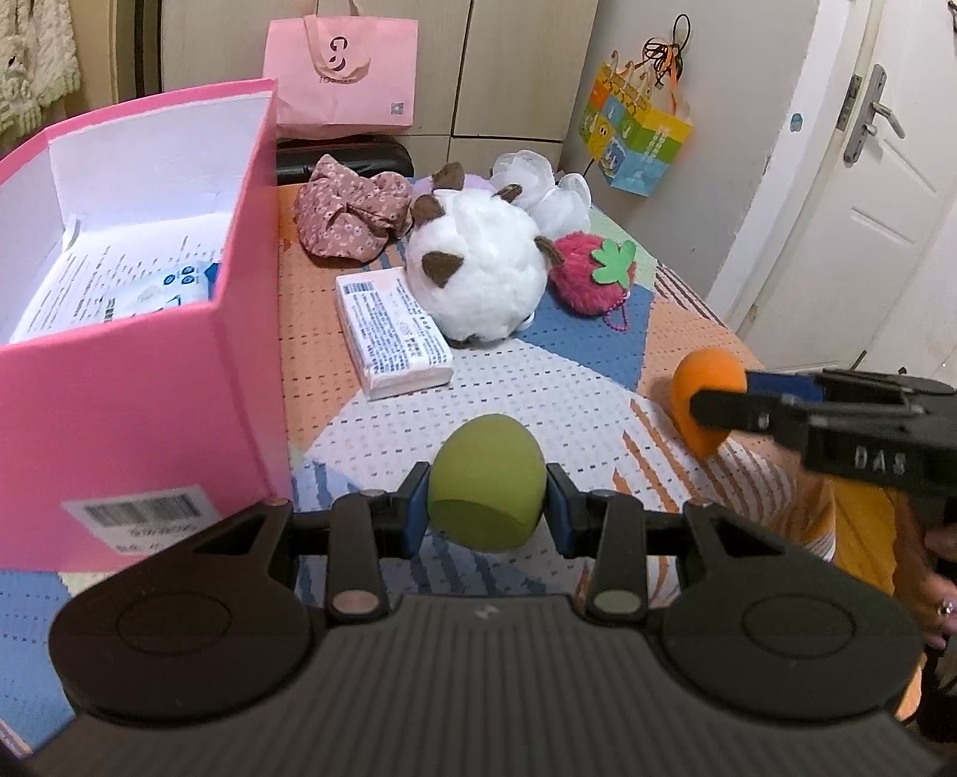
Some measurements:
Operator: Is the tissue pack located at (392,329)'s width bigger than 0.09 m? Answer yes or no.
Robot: no
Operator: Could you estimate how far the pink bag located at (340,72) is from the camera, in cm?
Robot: Its depth is about 70.0 cm.
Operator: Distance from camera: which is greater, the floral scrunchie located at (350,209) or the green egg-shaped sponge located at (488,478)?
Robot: I think the floral scrunchie.
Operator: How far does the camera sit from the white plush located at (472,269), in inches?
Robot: Somewhere near 8.1 in.
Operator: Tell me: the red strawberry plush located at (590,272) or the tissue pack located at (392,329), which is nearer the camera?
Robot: The tissue pack is nearer.
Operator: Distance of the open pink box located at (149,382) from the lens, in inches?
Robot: About 2.7 in from the camera.
